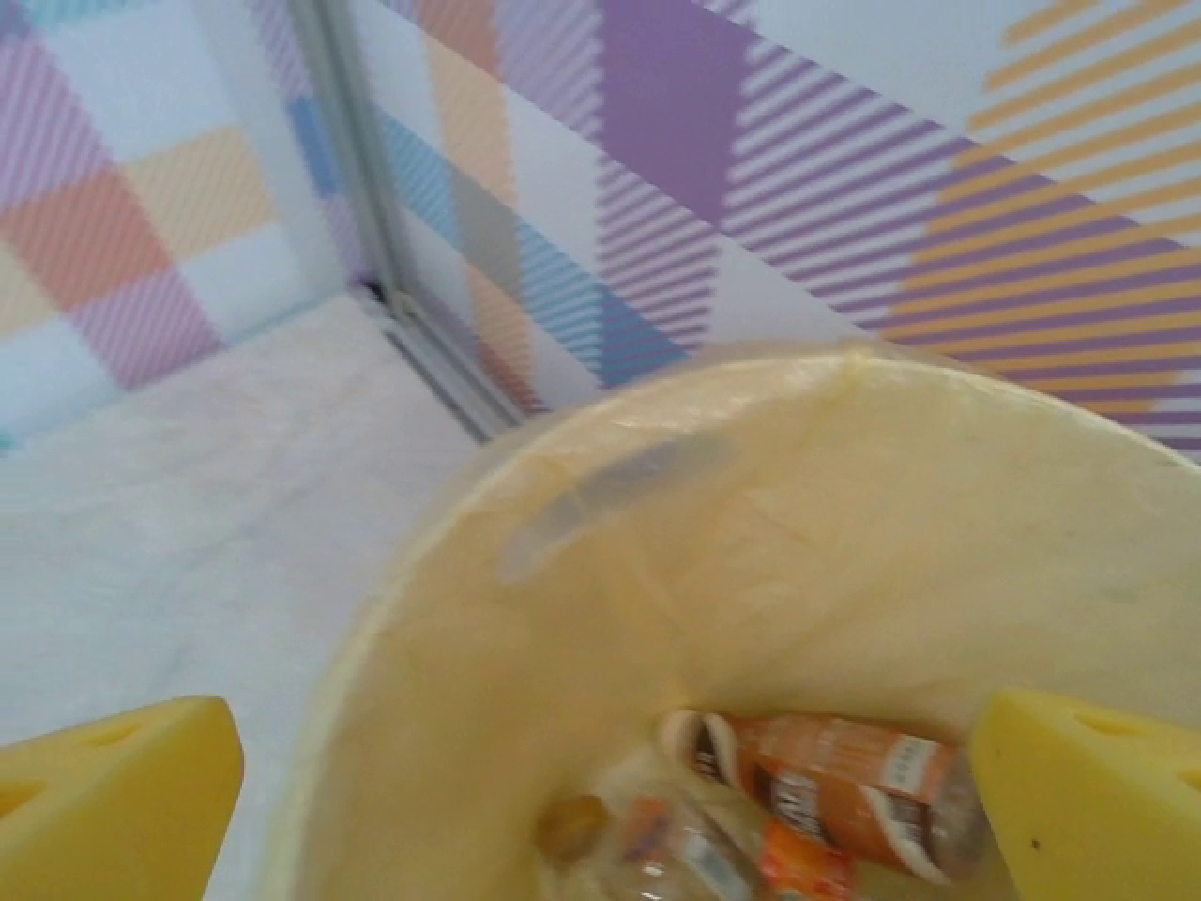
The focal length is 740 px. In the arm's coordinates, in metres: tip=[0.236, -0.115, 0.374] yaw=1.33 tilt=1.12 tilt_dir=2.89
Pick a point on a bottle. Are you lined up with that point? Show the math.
Bottle: pixel (877, 793)
Spot straight below the gripper: below the picture
Offset right in the picture: about 0.108 m
Offset up in the picture: about 0.041 m
Picture right, in the arm's axes = (cos(yaw), sin(yaw)) = (cos(1.33), sin(1.33)) = (0.238, 0.971)
Picture up, in the arm's axes = (-sin(yaw), cos(yaw)) = (-0.971, 0.238)
Move = offset right * picture right + offset up * picture up = 0.108 * (0.238, 0.971) + 0.041 * (-0.971, 0.238) = (-0.014, 0.115) m
Goal = tip + move = (0.236, -0.115) + (-0.014, 0.115) = (0.222, 0.000) m
Distance to move = sqrt((-0.014)^2 + 0.115^2) = 0.116 m
Lined up (within 0.02 m)? 0.116 >= 0.02, so no
